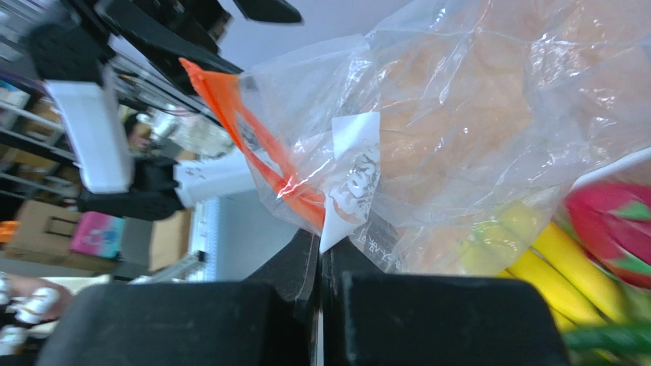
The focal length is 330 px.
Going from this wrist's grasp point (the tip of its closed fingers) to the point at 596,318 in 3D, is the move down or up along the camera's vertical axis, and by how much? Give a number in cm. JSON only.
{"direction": "down", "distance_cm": 11.8}

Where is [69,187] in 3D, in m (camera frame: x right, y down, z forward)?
(-3.084, 0.072, 3.981)

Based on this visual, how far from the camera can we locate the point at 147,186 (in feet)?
1.635

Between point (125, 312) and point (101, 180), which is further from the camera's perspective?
point (101, 180)

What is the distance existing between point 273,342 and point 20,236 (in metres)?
4.379

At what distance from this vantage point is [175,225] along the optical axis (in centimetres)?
128.2

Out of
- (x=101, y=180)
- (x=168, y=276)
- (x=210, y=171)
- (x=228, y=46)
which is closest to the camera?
(x=101, y=180)

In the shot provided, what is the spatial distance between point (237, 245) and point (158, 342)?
2.754 feet

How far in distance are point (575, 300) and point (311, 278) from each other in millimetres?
388

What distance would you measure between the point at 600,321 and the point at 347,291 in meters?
0.412

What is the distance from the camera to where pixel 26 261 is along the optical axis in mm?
3273

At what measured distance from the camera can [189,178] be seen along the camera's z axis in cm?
52.5

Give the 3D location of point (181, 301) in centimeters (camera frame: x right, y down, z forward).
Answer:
(-1.4, 1.2, 3.3)

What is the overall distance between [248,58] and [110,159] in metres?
0.428

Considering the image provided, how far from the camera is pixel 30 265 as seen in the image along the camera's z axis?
3.281 metres

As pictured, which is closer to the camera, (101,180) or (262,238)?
(101,180)

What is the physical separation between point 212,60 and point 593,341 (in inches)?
17.18

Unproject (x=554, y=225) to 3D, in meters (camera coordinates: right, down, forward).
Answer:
(0.252, 0.047, 0.351)

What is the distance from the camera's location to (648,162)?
32.0cm

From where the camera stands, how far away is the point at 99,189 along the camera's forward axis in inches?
18.15

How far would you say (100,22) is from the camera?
32.9cm

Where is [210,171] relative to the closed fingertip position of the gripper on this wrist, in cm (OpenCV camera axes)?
(-18.1, -3.4, 38.8)

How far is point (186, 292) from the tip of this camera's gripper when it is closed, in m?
0.117

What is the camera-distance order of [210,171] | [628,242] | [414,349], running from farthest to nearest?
[210,171], [628,242], [414,349]

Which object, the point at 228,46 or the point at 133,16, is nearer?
the point at 133,16

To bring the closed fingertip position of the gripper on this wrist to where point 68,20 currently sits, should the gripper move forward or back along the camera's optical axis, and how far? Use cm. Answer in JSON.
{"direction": "forward", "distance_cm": 16.1}

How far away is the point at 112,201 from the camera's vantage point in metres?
0.471
